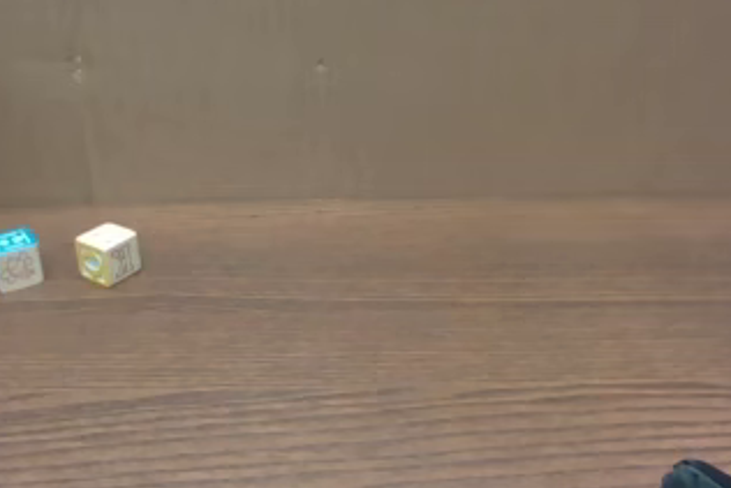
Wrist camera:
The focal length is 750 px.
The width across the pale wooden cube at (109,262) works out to 4 centimeters.
